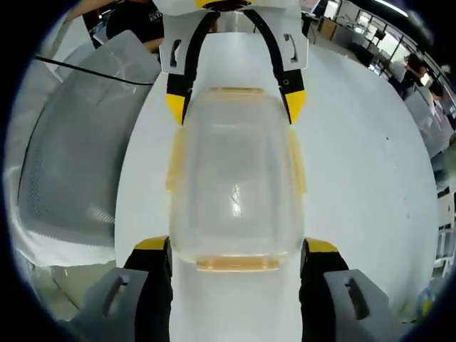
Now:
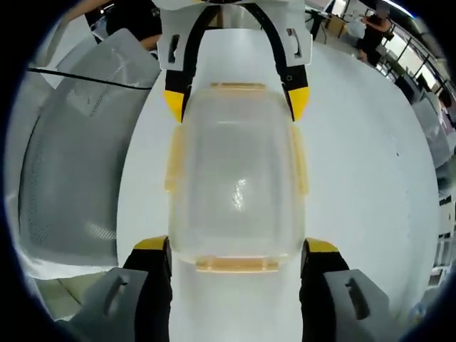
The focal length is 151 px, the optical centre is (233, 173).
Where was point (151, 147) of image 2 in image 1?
[153, 139]
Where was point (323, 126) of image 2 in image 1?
[316, 120]
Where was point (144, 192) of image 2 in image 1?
[144, 180]
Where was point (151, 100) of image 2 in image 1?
[151, 99]
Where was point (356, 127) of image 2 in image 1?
[349, 122]
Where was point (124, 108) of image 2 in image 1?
[128, 104]
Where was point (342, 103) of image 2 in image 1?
[334, 101]
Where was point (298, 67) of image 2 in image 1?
on the gripper
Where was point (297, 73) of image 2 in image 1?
on the gripper
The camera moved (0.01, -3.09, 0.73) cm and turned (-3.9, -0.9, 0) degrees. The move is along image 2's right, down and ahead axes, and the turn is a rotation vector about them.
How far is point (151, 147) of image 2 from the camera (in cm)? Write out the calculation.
Match in image 1: (153, 139)
Lens distortion: too large to triangulate
Depth ≈ 20.8 cm
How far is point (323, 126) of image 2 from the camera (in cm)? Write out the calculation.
Match in image 1: (316, 120)
Lens distortion: too large to triangulate
Depth ≈ 21.9 cm
